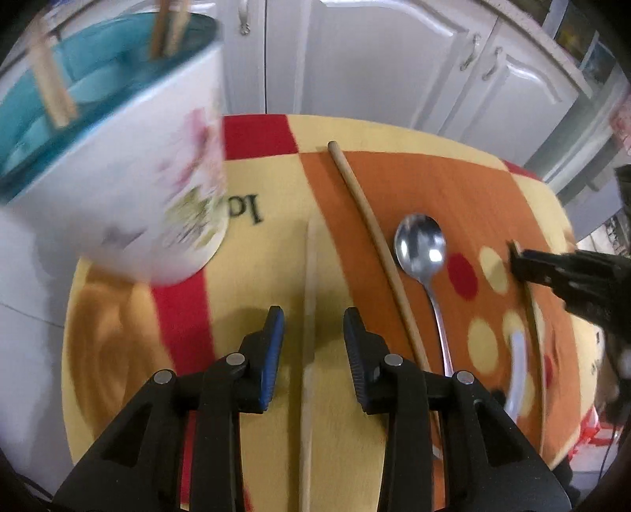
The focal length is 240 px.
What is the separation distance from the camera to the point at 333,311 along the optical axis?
0.134m

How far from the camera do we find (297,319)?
0.131 metres

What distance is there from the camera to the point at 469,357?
0.127 m

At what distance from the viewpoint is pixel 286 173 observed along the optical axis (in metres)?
0.172

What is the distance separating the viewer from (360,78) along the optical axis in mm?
391

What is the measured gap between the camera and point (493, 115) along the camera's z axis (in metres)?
0.428

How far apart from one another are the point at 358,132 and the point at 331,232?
0.113 meters

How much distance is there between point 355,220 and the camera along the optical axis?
0.160 meters

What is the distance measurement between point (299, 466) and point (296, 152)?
0.217 metres

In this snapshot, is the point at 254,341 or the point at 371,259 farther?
the point at 371,259

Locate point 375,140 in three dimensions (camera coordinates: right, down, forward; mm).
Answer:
(58, -107, 199)

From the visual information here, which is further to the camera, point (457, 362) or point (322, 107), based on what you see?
point (322, 107)

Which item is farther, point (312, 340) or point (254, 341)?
point (312, 340)

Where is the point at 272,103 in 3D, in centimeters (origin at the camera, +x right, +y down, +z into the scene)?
(-8.5, -33.2, 44.2)

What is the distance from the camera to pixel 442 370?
123 mm

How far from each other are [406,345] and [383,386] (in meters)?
0.066

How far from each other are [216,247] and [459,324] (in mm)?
164
